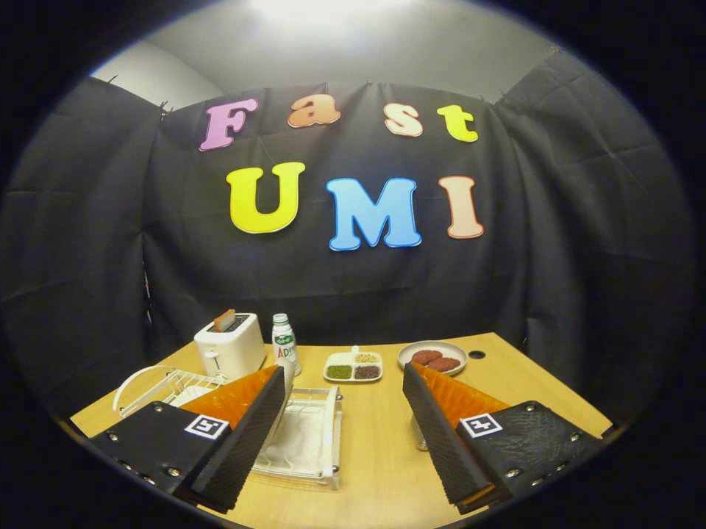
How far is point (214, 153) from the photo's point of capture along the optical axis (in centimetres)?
82.8

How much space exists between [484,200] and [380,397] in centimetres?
97.7

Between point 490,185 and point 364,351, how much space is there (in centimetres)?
97.6

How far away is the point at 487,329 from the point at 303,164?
3.695 feet

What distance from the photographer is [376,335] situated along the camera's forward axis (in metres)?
0.893

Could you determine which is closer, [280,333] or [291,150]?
[280,333]

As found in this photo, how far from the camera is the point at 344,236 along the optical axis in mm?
887

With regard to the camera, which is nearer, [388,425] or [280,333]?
[388,425]

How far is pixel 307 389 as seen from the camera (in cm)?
39.5

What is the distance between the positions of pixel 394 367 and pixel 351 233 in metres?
0.556

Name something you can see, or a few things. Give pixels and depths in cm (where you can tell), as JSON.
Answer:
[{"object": "white toaster", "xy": [229, 346], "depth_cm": 45.0}, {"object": "wooden counter", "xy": [379, 448], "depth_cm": 29.0}, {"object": "metallic container", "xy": [418, 434]}, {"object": "divided white tray", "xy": [354, 366], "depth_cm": 57.7}, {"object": "small bottle", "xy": [286, 342], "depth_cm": 53.2}, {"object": "white wire dish rack", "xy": [304, 434]}]

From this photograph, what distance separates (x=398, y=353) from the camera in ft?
1.967

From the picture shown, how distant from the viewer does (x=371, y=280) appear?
894 millimetres

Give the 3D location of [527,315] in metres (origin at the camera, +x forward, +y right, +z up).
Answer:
(0.841, 0.777, -0.249)

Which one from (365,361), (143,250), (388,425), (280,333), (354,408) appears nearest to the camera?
(388,425)

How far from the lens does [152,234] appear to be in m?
0.788

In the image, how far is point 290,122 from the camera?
871mm

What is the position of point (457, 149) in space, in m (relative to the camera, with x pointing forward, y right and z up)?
(0.942, 0.496, 0.630)
